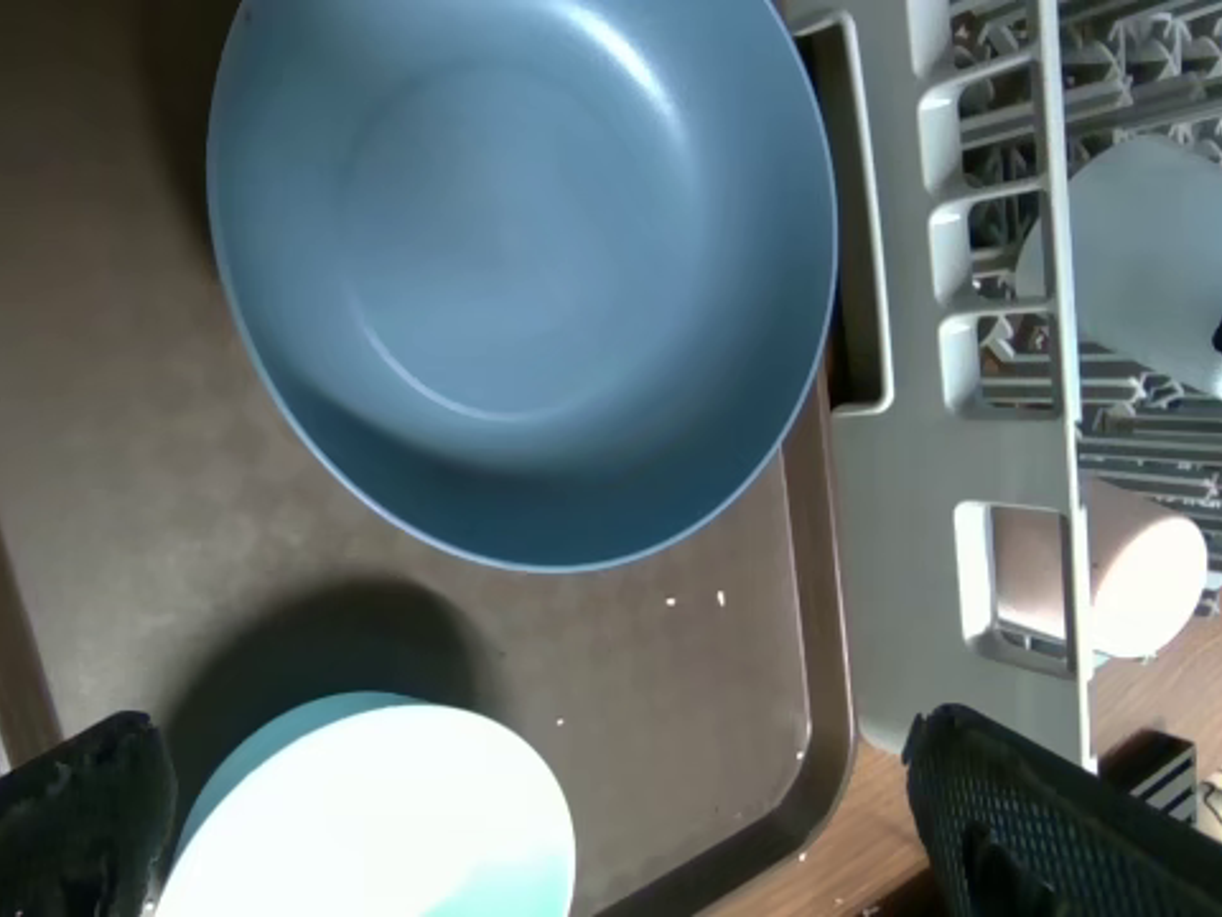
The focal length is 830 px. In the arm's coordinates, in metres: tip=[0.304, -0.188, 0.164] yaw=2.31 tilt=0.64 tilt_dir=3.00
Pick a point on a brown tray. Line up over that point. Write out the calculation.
Brown tray: pixel (174, 582)
Going straight down, the gripper lands at: (241, 538)
Offset right in the image ~ -0.018 m
Offset up in the image ~ -0.011 m
Image right, in the arm's axes = (cos(yaw), sin(yaw)) = (cos(2.31), sin(2.31)) = (-0.674, 0.739)
Image up, in the arm's axes = (-sin(yaw), cos(yaw)) = (-0.739, -0.674)
Move = offset right * image right + offset up * image up = -0.018 * (-0.674, 0.739) + (-0.011) * (-0.739, -0.674) = (0.020, -0.006) m
Target = tip + move = (0.304, -0.188) + (0.020, -0.006) = (0.324, -0.194) m
Length of the move = sqrt(0.020**2 + (-0.006)**2) = 0.021 m
Lined up before moving (within 0.02 m)? 0.021 >= 0.02, so no
